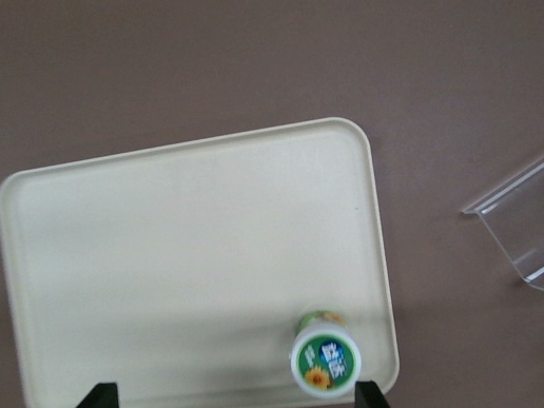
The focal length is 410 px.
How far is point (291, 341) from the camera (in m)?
0.38
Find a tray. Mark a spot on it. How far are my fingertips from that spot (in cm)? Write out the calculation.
Where the fingertips would meet: pixel (240, 385), depth ≈ 15.5 cm
Tray: pixel (188, 256), depth ≈ 39.2 cm
Forward = object depth - fingertip depth = 39.2 - 15.5 = 23.7 cm
Right of the fingertips ≈ -6.5 cm
Down from the fingertips ≈ -4.3 cm
Distance = sqrt(forward^2 + right^2 + down^2) = sqrt(23.7^2 + (-6.5)^2 + (-4.3)^2) = 24.9 cm
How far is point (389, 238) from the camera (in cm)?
37.3
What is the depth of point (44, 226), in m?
0.41
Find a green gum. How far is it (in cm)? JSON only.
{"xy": [325, 356], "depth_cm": 31.3}
